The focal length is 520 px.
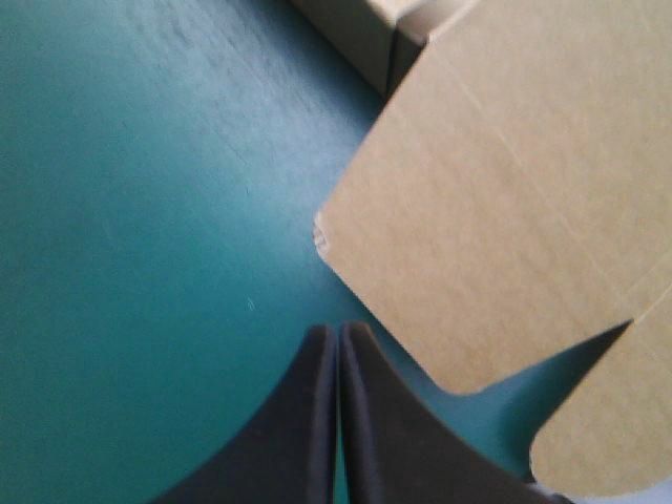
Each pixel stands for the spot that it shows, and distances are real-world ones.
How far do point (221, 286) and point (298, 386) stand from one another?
0.22 meters

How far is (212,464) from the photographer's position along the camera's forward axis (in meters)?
0.07

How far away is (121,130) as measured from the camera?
0.32 metres

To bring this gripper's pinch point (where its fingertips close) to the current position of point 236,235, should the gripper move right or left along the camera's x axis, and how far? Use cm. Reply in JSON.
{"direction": "left", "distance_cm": 5.7}

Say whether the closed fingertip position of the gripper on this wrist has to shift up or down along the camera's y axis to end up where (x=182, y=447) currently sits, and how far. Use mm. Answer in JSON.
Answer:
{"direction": "down", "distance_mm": 91}

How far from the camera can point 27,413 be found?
0.974 ft

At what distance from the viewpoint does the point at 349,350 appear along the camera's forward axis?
10.1 centimetres

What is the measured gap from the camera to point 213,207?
1.008 feet

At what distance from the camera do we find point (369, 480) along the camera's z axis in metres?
0.06

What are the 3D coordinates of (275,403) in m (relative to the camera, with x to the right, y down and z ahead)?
(-0.009, 0.028, 0.083)

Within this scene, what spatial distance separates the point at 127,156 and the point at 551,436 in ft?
0.93

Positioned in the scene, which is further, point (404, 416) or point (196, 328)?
point (196, 328)

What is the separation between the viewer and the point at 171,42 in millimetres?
321

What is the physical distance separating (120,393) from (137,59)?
0.650 feet

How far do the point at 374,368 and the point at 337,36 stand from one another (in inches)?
9.61

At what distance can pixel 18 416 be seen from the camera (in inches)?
11.69

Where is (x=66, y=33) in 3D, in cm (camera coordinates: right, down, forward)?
(-16.3, -11.9, 32.4)

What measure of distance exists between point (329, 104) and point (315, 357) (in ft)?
0.77

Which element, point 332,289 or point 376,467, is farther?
point 332,289

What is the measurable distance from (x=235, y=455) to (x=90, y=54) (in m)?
0.32

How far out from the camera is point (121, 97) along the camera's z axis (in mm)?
317

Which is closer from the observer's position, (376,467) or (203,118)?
(376,467)

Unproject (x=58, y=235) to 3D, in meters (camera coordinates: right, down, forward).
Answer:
(-0.161, 0.006, 0.309)

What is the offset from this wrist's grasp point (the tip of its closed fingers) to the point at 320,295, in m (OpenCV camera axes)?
(-0.008, 0.008, 0.178)

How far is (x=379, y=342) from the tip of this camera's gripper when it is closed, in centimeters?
18.0
